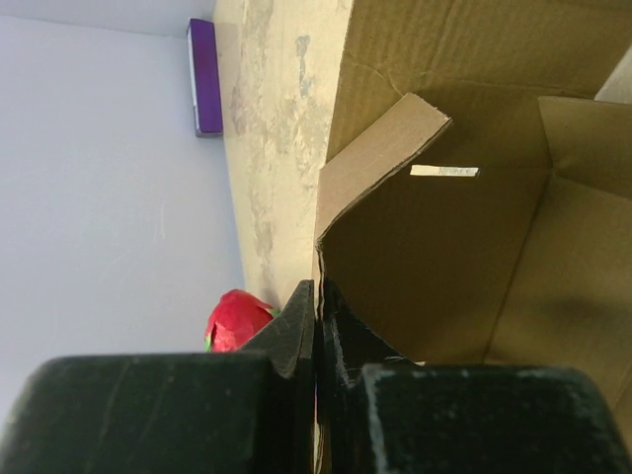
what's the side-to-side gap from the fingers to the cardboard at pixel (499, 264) 8.6 centimeters to the right.
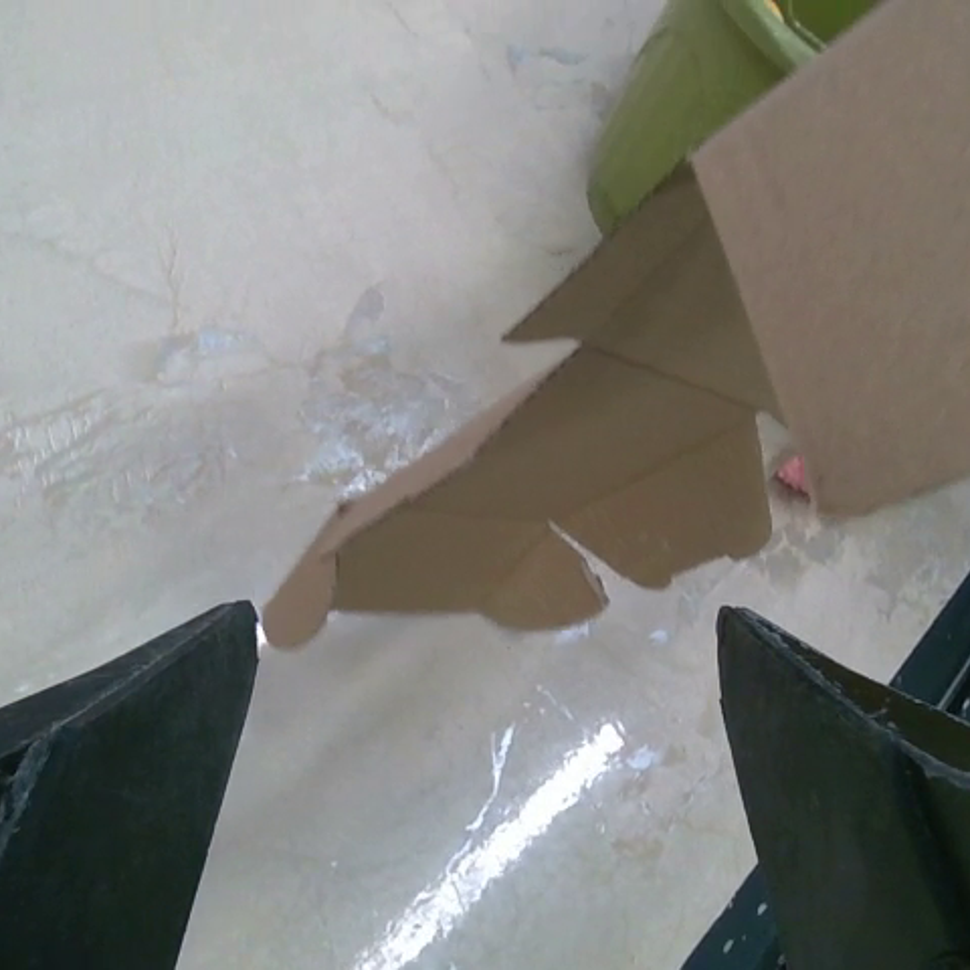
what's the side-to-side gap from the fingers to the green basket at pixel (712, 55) 9.9 centimeters to the right.
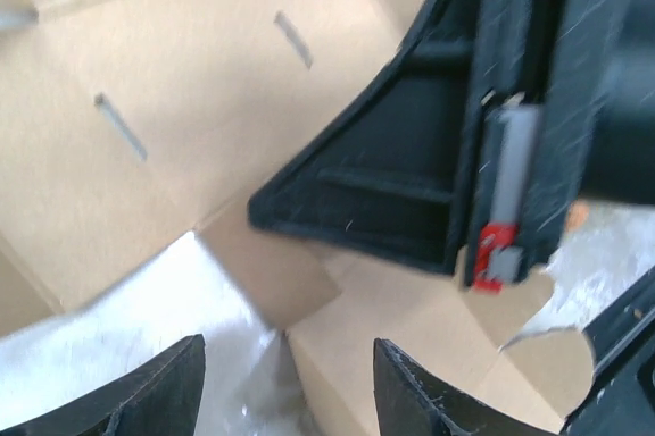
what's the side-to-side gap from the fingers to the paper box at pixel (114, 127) 7.4 centimeters to the left.
